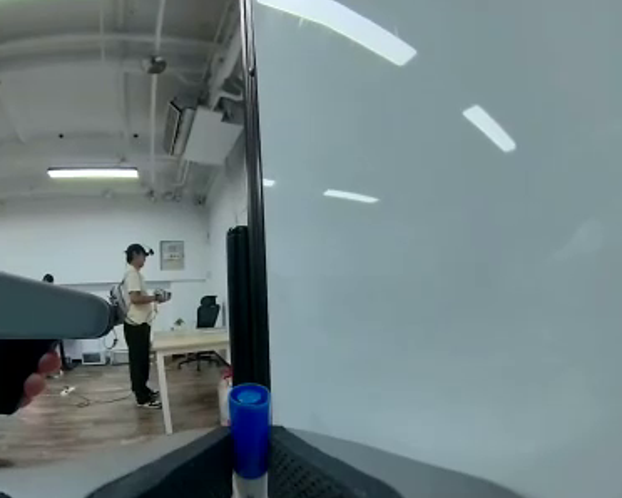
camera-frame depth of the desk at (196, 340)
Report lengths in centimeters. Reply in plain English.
The desk at (196, 340) is at a depth of 190.8 centimeters.
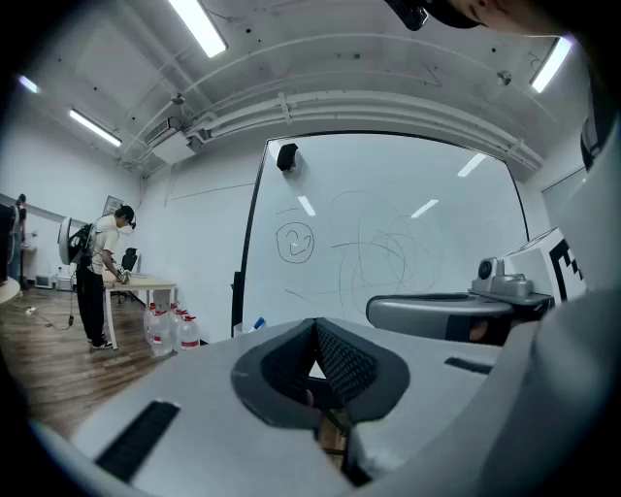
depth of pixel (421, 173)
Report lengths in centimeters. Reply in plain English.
Pixel (421, 173) is at a depth of 41.3 centimeters.
